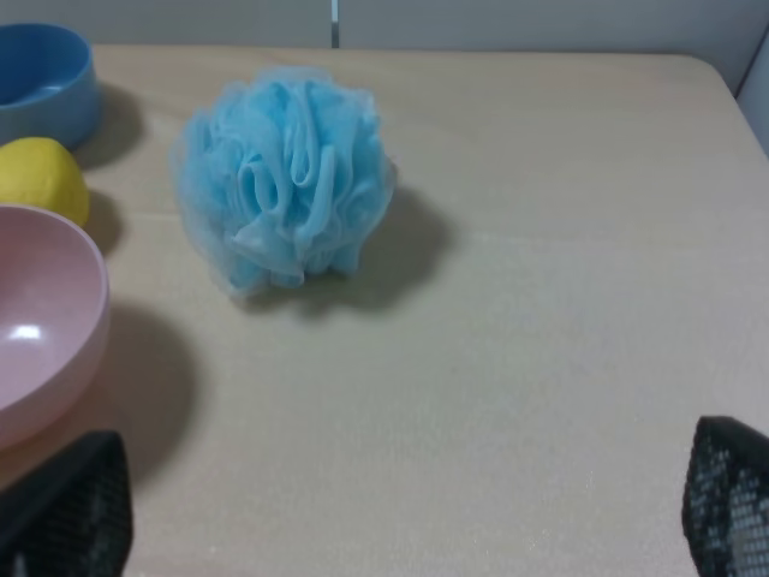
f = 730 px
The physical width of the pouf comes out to 129 mm.
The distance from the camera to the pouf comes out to 432 mm.
